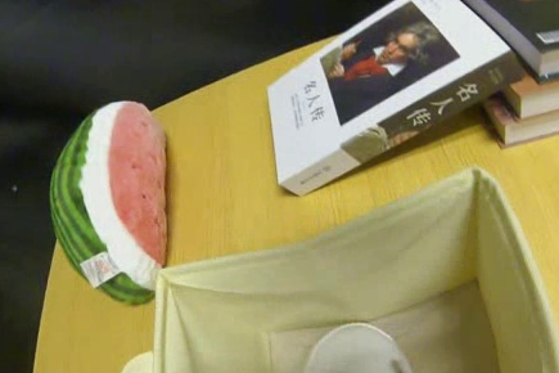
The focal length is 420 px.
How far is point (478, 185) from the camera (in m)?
0.183
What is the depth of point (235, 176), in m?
0.527
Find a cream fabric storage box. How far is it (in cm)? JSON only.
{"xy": [509, 270], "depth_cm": 17.6}
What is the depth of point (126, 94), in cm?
71.6
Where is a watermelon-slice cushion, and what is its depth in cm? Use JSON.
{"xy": [111, 200], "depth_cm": 46.1}
